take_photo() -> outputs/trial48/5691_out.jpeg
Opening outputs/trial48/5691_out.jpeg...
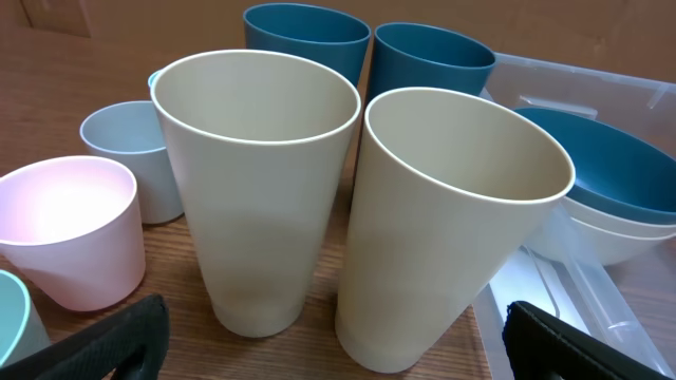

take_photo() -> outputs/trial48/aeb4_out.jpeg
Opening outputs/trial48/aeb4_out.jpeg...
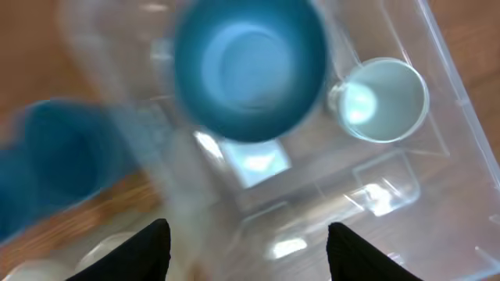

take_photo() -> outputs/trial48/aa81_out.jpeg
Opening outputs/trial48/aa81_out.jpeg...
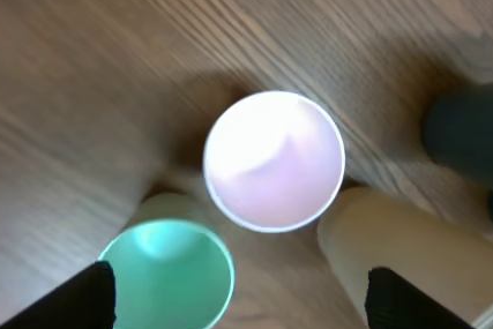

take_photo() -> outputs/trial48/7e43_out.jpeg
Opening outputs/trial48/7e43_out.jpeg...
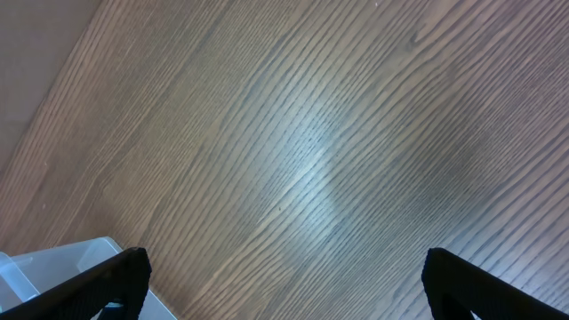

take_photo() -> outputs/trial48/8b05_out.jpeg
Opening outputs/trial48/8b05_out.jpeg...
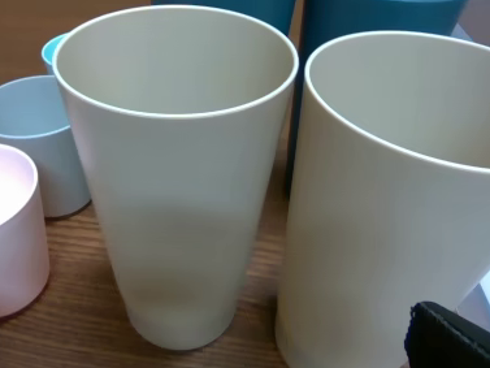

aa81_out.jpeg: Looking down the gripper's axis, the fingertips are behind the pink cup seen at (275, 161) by 0.171m.
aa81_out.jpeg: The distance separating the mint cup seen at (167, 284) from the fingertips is 0.185m.
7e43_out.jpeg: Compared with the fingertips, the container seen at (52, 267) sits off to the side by 0.257m left.
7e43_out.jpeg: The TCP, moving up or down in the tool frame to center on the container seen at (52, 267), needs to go 0.171m down.
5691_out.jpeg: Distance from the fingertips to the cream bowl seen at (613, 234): 0.270m.
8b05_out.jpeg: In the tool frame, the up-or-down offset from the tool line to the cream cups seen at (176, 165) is 0.013m up.
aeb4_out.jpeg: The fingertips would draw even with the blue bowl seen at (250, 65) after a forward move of 0.249m.
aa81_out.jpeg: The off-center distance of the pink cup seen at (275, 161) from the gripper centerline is 0.023m right.
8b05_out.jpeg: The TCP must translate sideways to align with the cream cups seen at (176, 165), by 0.008m left.
